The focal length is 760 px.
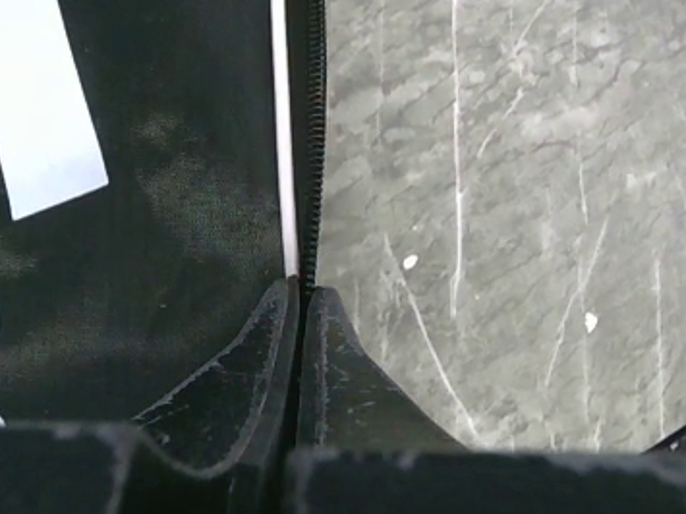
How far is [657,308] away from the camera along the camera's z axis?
15.71 inches

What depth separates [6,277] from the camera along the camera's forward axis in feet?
0.65

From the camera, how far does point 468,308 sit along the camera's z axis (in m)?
0.35

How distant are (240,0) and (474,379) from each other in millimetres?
217

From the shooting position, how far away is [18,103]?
0.636 ft

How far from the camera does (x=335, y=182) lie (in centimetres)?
32.4

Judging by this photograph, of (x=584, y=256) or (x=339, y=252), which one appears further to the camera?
(x=584, y=256)

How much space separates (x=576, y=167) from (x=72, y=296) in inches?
10.71

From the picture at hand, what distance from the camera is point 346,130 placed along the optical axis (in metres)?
0.33

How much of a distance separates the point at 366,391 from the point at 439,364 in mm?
251

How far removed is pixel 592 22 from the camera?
15.60 inches

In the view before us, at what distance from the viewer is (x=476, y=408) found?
0.35 meters

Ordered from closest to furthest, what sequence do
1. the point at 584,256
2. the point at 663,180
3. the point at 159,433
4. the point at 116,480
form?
the point at 116,480 → the point at 159,433 → the point at 584,256 → the point at 663,180

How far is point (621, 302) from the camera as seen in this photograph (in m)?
0.39

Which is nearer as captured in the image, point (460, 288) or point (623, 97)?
point (460, 288)

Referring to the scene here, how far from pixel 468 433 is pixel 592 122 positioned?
173 mm

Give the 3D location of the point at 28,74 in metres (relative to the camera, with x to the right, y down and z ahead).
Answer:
(-0.082, -0.047, 0.193)

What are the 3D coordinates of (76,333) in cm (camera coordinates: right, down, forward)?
(-6.9, 1.9, 19.5)

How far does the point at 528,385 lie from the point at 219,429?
299 mm

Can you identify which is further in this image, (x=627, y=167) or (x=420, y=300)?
(x=627, y=167)

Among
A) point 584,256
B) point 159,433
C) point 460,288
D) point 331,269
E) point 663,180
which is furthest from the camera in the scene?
point 663,180

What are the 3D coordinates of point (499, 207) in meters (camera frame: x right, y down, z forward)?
(0.075, -0.024, 0.360)

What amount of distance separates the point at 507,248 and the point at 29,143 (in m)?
0.23
